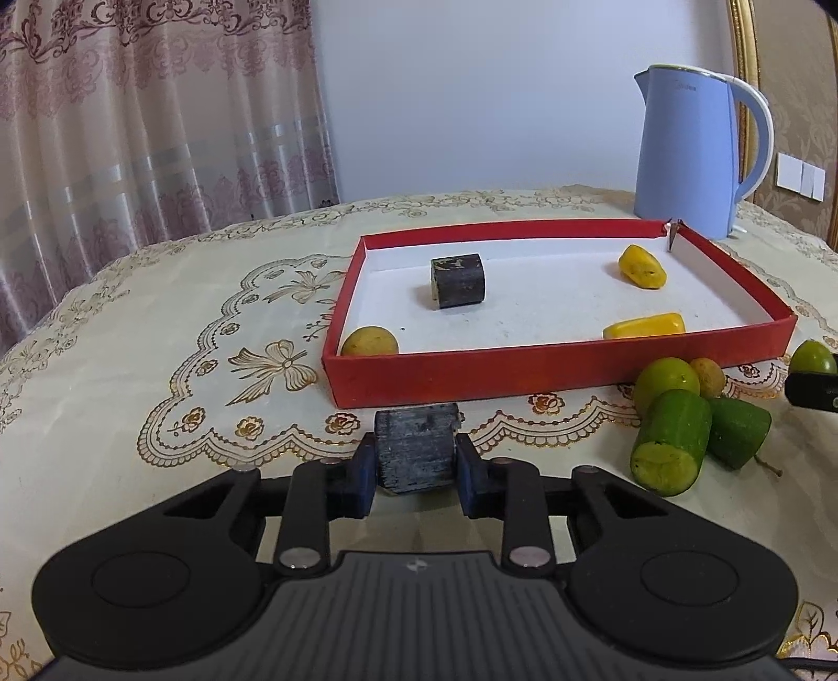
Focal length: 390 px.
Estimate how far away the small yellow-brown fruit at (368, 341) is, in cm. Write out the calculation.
True size ≈ 2.9 cm
Edge pixels: (344, 342), (396, 340)
Apparent size = sqrt((396 - 344)^2 + (342 - 340)^2) = 52 px
Depth = focal length * true size / apparent size = 390 * 2.9 / 52 = 21.8 cm
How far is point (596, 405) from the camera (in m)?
0.190
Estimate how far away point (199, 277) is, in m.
0.405
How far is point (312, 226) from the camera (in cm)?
50.6
